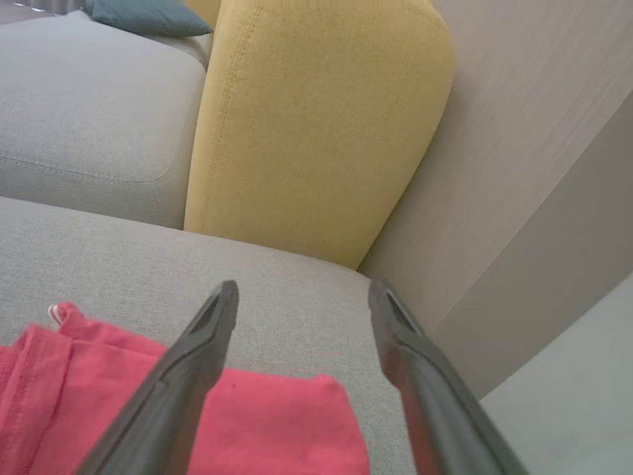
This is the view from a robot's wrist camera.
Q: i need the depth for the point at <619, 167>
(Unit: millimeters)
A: ~313 millimeters.
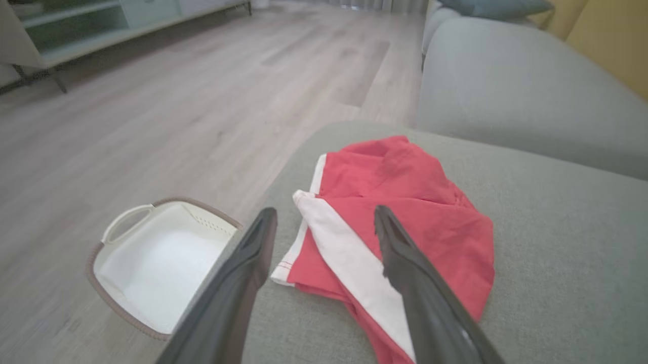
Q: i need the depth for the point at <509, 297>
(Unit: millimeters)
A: ~205 millimeters.
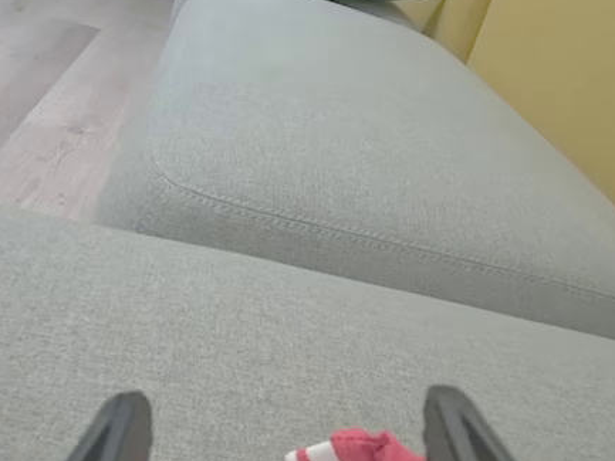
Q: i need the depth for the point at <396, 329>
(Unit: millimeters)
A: ~354 millimeters.
